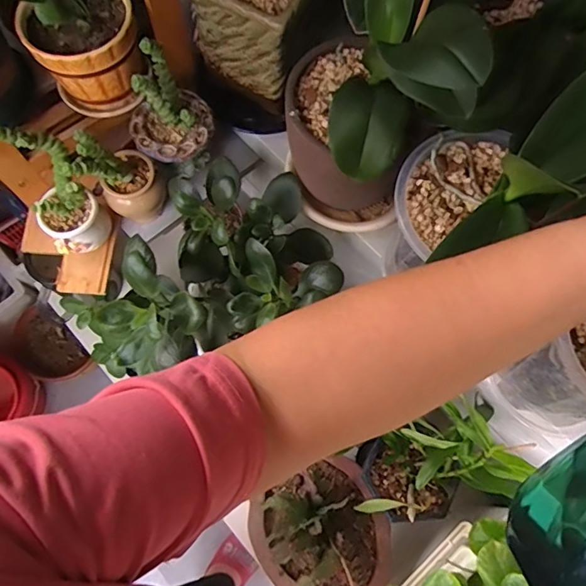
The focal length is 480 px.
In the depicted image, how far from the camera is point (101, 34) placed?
48.6 centimetres

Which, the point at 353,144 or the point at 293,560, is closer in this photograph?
the point at 353,144

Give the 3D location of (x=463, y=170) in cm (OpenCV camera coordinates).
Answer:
(14.2, -10.2, 40.3)

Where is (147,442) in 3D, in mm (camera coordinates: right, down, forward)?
(-61, 63, 202)

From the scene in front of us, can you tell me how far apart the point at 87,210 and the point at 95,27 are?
0.607 feet

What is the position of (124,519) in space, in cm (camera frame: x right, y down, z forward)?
(-6.5, 8.7, 18.6)

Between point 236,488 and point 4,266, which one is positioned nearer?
point 236,488

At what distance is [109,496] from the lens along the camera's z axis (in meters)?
0.183

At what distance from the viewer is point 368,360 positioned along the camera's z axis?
24.6 cm

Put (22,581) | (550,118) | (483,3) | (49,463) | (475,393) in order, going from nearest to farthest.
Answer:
(22,581)
(49,463)
(550,118)
(483,3)
(475,393)

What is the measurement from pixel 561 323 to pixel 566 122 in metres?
0.164

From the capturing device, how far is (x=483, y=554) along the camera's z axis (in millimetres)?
590

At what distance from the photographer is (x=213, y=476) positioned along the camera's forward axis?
216mm

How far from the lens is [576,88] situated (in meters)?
0.329

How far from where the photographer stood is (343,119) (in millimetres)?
398

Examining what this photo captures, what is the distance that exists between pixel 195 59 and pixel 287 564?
0.742m

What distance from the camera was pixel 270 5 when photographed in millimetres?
457

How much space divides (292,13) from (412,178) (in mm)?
203

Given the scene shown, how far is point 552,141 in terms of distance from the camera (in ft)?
1.117

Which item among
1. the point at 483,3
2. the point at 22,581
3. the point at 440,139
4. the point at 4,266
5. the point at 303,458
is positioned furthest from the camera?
the point at 4,266

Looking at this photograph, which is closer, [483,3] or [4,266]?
[483,3]

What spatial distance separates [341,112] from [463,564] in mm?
590

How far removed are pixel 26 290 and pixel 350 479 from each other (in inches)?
33.12
